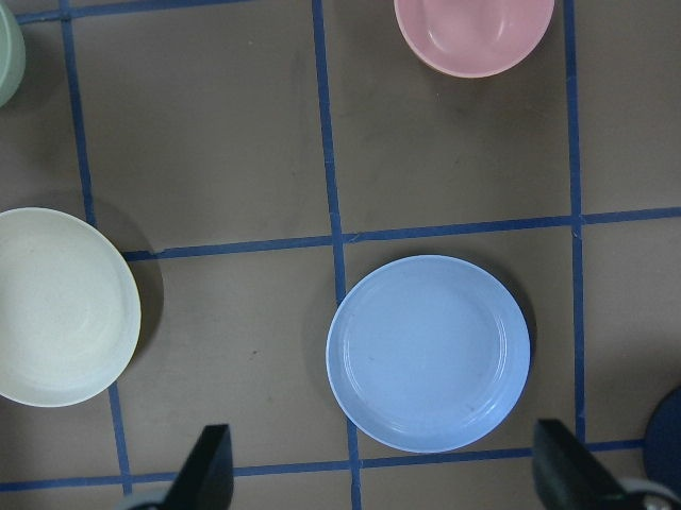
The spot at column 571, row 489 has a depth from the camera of 12.2 centimetres.
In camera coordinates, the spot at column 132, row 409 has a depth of 51.5 centimetres.
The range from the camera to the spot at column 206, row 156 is 48.3 centimetres.
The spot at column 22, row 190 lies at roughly 48.9 centimetres from the camera.
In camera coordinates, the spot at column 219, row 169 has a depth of 48.4 centimetres.
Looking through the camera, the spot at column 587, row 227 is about 48.5 centimetres away.
